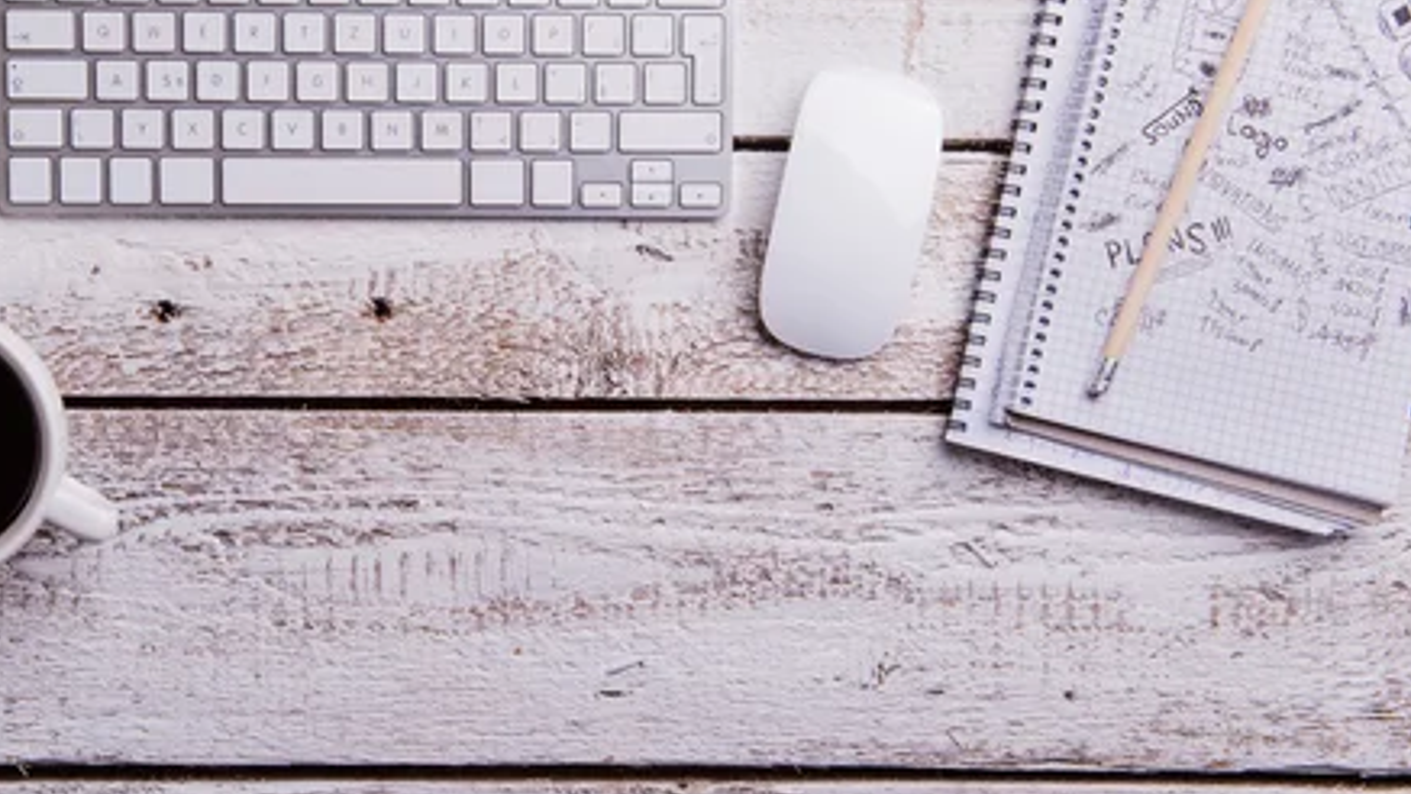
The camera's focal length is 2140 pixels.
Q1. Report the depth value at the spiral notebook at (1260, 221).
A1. Its depth is about 82.6cm.

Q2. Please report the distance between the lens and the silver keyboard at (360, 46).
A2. Around 82.2cm.

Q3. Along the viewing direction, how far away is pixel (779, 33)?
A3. It's roughly 83.9cm from the lens.

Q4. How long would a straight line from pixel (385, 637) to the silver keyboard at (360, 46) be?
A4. Roughly 23.1cm in a straight line.

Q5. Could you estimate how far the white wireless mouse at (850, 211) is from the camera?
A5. About 80.2cm from the camera.

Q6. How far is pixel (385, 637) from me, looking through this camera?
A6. The camera is 83.7cm from pixel (385, 637).

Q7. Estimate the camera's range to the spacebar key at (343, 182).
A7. 82.5cm from the camera.

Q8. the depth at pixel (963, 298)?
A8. The depth is 84.0cm.

